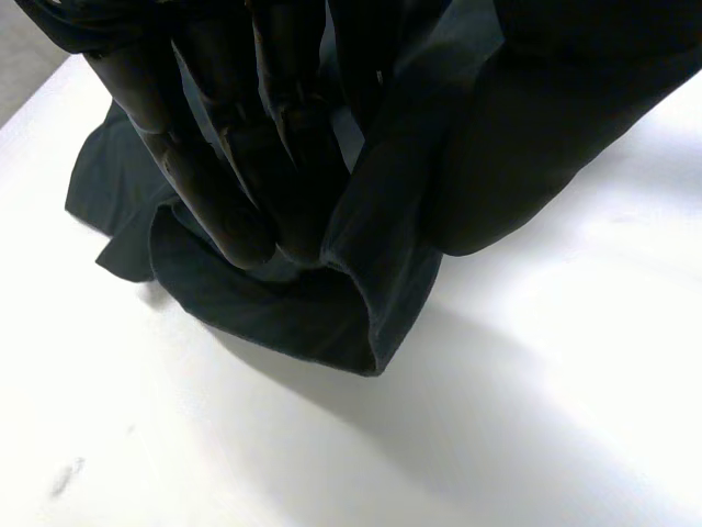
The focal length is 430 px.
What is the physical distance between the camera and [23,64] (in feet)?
2.03

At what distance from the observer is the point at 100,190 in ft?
1.48

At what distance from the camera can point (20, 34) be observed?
1.987ft

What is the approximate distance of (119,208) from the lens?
16.85 inches

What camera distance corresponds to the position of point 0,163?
1.874ft

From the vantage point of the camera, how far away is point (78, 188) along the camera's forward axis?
46.7cm
